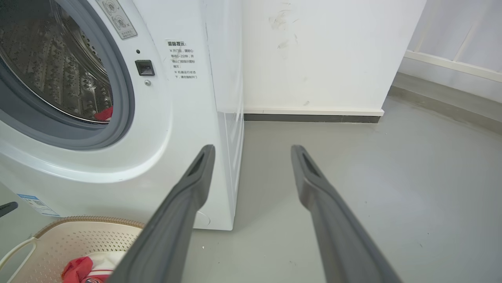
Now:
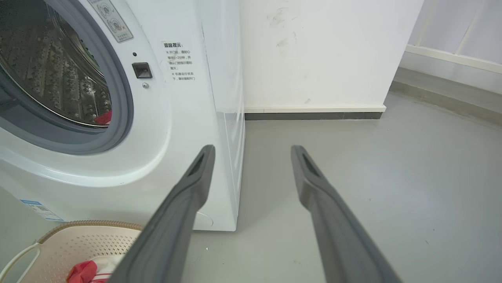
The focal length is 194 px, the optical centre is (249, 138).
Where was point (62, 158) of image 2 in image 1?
[61, 153]
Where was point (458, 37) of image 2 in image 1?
[456, 44]
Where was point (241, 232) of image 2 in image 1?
[238, 232]
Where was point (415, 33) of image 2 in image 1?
[414, 39]
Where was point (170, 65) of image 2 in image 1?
[173, 63]
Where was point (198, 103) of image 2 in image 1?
[199, 102]
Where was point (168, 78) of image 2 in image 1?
[171, 76]
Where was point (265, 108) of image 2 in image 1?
[265, 109]
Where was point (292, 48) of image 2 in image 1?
[293, 50]
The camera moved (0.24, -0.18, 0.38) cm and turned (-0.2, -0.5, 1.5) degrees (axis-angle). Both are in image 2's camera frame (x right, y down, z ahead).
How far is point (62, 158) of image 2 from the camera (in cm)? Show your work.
Match in image 1: (61, 153)
Lens distortion: too large to triangulate
Depth by eye ≈ 40.9 cm
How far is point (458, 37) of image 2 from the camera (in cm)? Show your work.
Match in image 1: (456, 44)
Lens distortion: too large to triangulate
Depth by eye ≈ 102.4 cm
